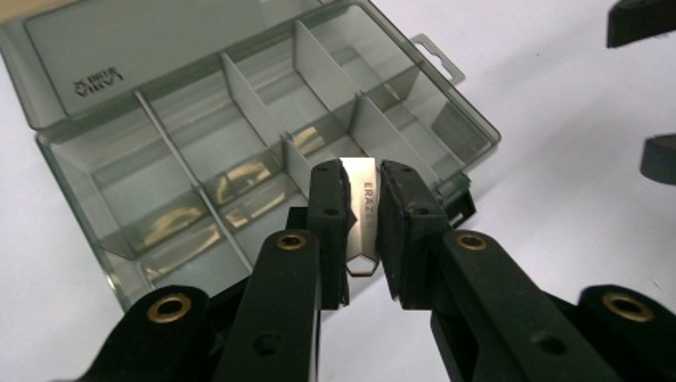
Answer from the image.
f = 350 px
### depth from camera for pixel (107, 112)
1: 819 mm
2: 377 mm
3: 174 mm
4: 80 mm
3: 174 mm

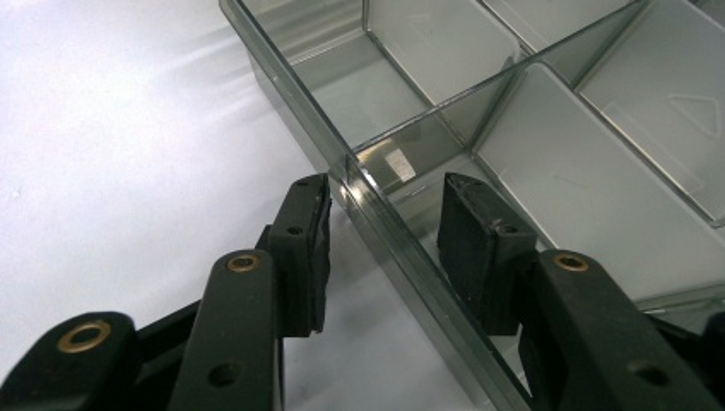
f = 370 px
### depth from camera for pixel (265, 38)
1: 158 mm
2: 85 mm
2: 85 mm

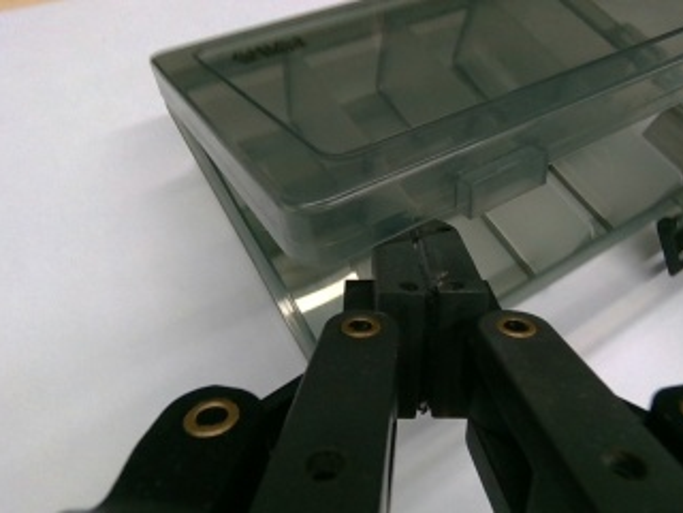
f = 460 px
### depth from camera for pixel (442, 270)
1: 61 mm
2: 86 mm
3: 43 mm
4: 121 mm
2: 86 mm

